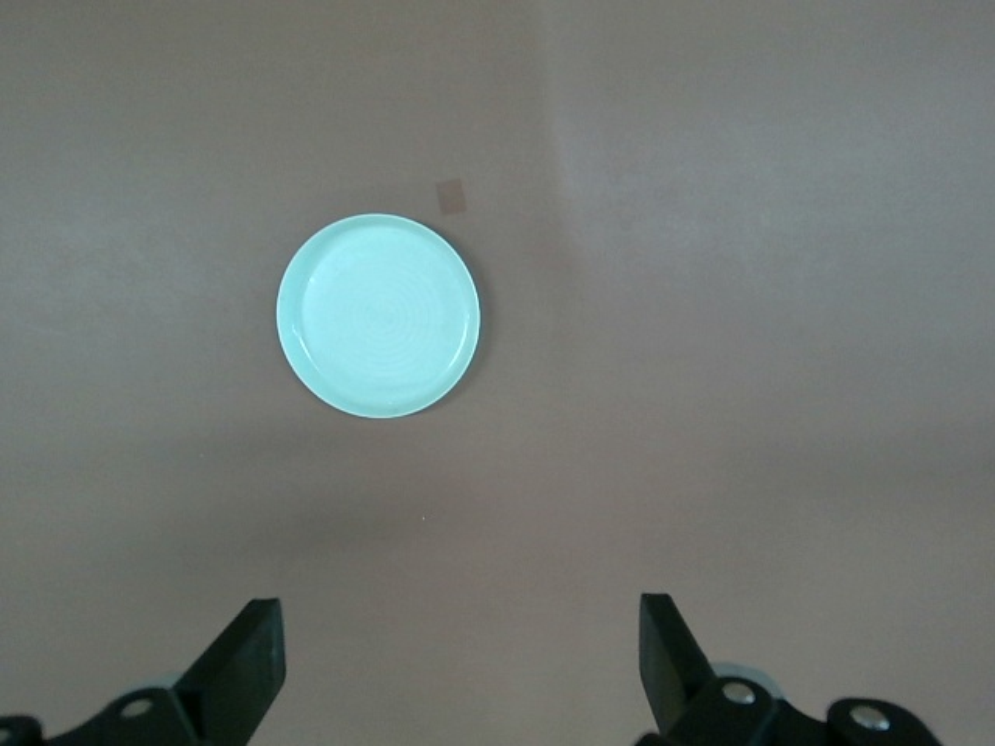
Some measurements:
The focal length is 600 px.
In this image, the plate near (378, 303) sits on the gripper's left.
In the gripper's forward direction, the gap from the tips to the plate near (378, 303) measures 40.4 cm.
According to the wrist camera, the plate near (378, 303) sits relative to the claw's center line at 9.7 cm up.
